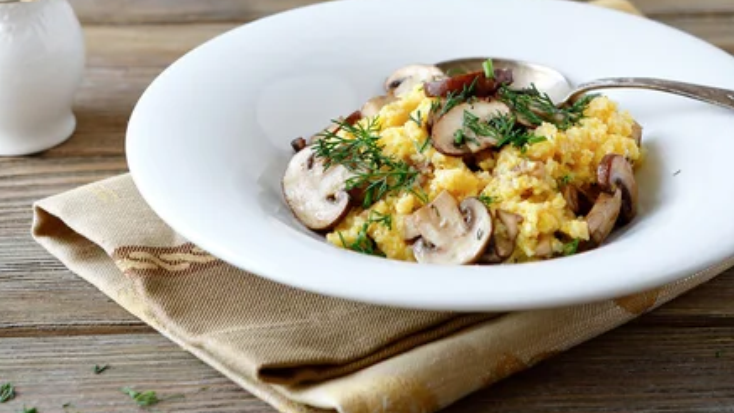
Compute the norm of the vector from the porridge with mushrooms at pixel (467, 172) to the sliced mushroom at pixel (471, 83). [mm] 50 mm or so.
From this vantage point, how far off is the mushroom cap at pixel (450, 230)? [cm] 72.6 cm, roughly.
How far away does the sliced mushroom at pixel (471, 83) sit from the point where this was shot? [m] About 0.787 m.
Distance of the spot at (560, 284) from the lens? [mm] It's about 669 mm away.
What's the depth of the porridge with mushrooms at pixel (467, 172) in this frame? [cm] 75.2 cm from the camera.
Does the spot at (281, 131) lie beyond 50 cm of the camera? Yes
